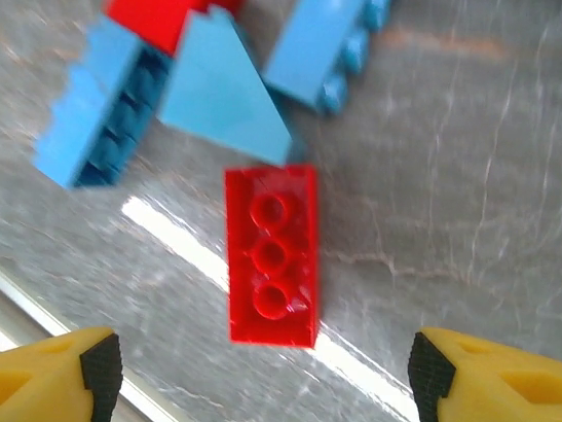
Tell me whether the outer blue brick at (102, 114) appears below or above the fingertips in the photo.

above

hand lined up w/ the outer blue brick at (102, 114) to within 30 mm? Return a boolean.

false

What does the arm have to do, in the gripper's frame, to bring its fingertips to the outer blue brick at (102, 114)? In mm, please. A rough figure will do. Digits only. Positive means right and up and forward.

[-60, 34, 76]

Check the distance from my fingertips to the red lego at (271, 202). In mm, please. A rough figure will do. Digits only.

62

